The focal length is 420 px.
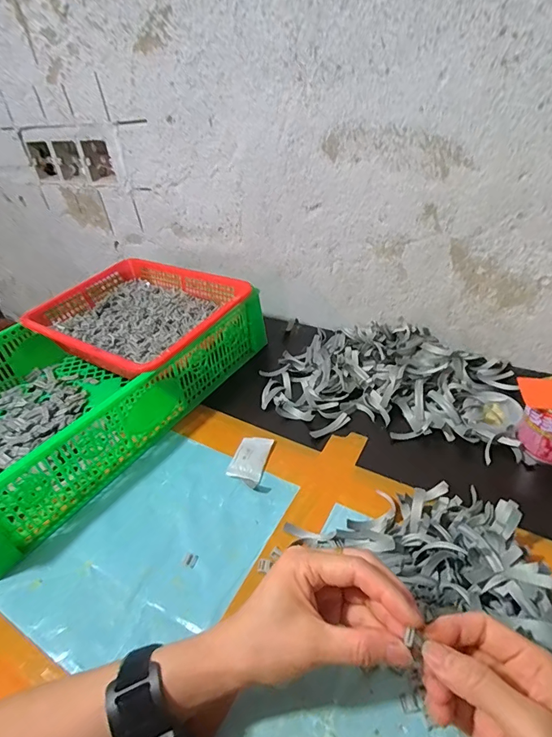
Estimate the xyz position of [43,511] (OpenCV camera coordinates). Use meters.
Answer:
(-0.245, 0.151, 0.447)

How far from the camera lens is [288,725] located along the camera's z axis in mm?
300

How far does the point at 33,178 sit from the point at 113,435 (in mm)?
725

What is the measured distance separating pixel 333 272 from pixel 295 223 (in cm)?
9.6

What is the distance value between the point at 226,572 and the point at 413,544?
6.89 inches

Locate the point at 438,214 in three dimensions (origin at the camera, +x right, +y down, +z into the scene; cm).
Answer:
(20.6, -19.5, 53.1)

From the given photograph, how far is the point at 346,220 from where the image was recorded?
600mm

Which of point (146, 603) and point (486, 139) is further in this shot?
point (486, 139)

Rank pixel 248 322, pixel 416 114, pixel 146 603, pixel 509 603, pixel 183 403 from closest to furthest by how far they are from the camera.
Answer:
pixel 509 603, pixel 146 603, pixel 416 114, pixel 183 403, pixel 248 322

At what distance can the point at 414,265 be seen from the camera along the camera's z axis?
1.921ft

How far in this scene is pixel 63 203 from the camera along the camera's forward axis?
0.91 meters

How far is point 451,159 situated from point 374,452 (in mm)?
355

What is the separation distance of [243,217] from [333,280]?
18.2 centimetres

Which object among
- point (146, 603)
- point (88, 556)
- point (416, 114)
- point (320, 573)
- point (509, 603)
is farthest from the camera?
point (416, 114)

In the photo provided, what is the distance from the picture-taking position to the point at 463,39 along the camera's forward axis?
0.43 metres

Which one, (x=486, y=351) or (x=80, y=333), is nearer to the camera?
(x=486, y=351)

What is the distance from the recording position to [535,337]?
554 mm

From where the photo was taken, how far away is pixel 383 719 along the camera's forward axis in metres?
0.30

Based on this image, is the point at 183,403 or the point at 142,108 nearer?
the point at 183,403

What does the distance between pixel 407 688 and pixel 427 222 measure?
0.49m

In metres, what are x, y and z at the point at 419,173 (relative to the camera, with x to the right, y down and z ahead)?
(0.177, -0.239, 0.516)

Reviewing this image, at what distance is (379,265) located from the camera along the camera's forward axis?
61.1cm

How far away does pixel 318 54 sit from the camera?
50.1cm
